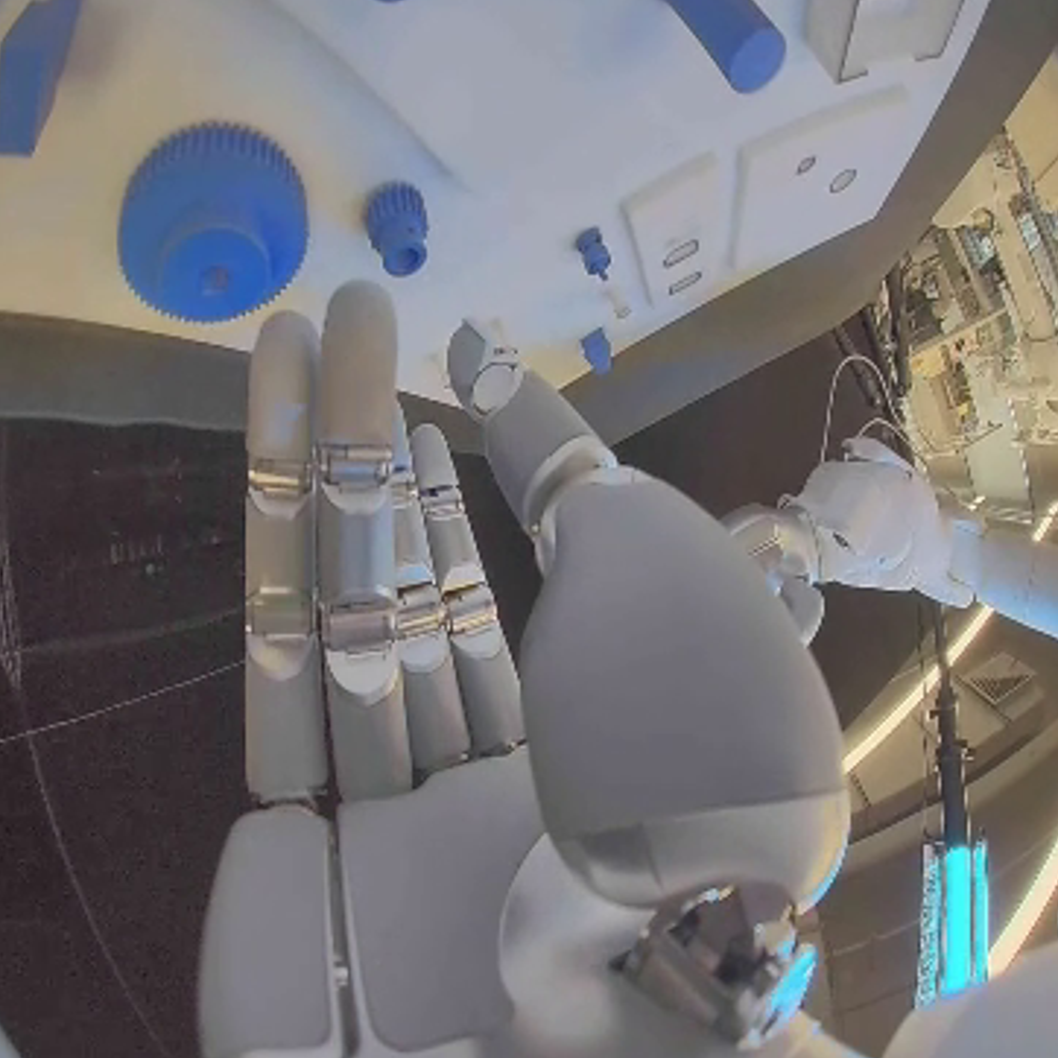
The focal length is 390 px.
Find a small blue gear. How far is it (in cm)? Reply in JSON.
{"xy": [398, 223], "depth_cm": 11.5}
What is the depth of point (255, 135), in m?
0.073
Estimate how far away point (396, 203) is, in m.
0.114
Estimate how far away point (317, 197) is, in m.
0.104
